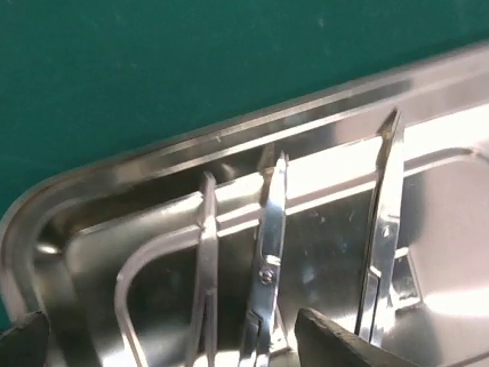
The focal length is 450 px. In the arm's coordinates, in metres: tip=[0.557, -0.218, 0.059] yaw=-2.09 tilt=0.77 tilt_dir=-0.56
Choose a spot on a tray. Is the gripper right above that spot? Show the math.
Tray: at (475, 268)
Spot straight below the gripper: (172, 297)
Error right in the image ≈ 0.129 m
Error up in the image ≈ 0.012 m
Image right, in the arm's axes = (cos(yaw), sin(yaw)) = (cos(-2.09), sin(-2.09)) = (-0.496, -0.868)
Image up, in the arm's axes = (-sin(yaw), cos(yaw)) = (0.868, -0.496)
Move = error right · image right + error up · image up = 0.129 · (-0.496, -0.868) + 0.012 · (0.868, -0.496) = (-0.054, -0.118) m
New position = tip + move = (0.557, -0.218) + (-0.054, -0.118) = (0.503, -0.336) m
Distance to move = √((-0.054)² + (-0.118)²) = 0.130 m
Lined up (within 0.02 m)? 0.130 ≥ 0.02, so no
